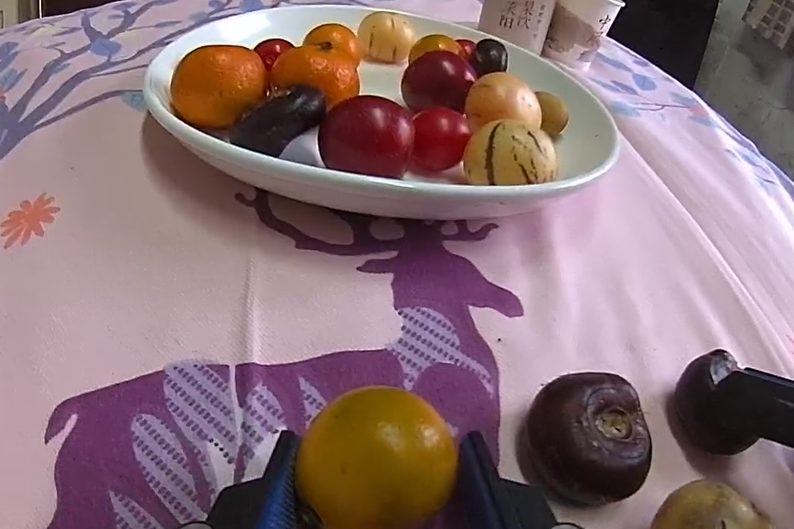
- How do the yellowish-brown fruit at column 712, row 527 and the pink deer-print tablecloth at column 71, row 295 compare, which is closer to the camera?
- the yellowish-brown fruit
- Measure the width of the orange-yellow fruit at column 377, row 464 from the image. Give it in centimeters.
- 3.7 centimeters
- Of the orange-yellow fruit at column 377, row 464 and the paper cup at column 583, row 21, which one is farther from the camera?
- the paper cup
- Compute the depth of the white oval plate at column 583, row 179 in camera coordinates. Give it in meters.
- 0.176 meters
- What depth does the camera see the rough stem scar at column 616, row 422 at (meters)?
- 0.128 meters
